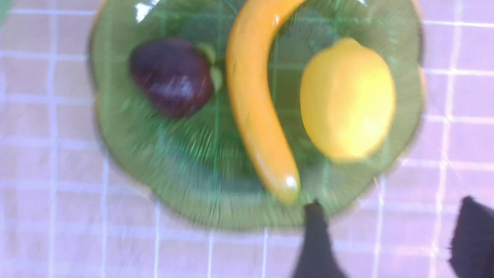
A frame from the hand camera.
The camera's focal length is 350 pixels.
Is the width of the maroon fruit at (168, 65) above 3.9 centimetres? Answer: Yes.
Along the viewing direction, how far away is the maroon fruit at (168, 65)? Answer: Seen from the camera, the maroon fruit at (168, 65) lies at a depth of 25.2 centimetres.
